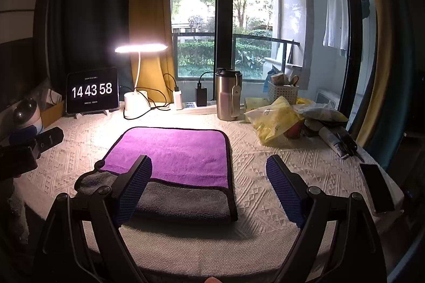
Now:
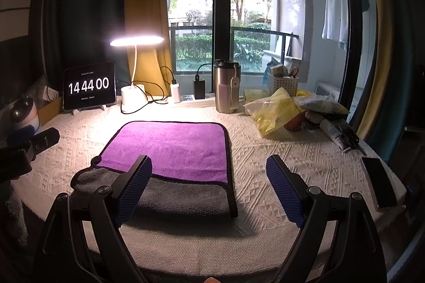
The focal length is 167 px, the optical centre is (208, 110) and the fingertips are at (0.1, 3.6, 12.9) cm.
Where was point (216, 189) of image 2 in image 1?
[216, 194]
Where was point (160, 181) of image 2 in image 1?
[163, 185]
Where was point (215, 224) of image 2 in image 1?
[215, 228]
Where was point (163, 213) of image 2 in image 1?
[165, 216]
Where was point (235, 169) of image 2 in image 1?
[235, 175]
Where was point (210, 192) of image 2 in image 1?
[211, 197]
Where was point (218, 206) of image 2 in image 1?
[219, 210]
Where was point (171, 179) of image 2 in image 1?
[174, 184]
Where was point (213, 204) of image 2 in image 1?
[214, 208]
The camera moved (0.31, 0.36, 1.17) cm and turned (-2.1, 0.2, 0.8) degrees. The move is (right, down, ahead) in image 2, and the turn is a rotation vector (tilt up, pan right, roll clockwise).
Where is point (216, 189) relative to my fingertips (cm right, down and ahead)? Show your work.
Match in image 1: (216, 194)
Lens distortion: small
Without the rotation = (216, 194) rotated by (2.1, -0.2, -0.8) degrees = (216, 186)
Shift in y = 186 - 189 = -3 px, too small to triangulate
Estimated depth ≈ 25.3 cm
Right of the camera ≈ 1.2 cm
Down from the camera ≈ 13.0 cm
From the fingertips = (right, down, depth) - fingertips = (1.2, 13.0, 25.3) - (0.1, 3.6, 12.9) = (1.1, 9.4, 12.4) cm
Would the fingertips close on that exact spot? no
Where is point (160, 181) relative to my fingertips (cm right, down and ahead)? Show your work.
Match in image 1: (163, 185)
Lens distortion: too large to triangulate
Estimated depth ≈ 26.3 cm
Right of the camera ≈ -8.4 cm
Down from the camera ≈ 12.4 cm
From the fingertips = (right, down, depth) - fingertips = (-8.4, 12.4, 26.3) - (0.1, 3.6, 12.9) = (-8.5, 8.8, 13.4) cm
Would the fingertips close on that exact spot? no
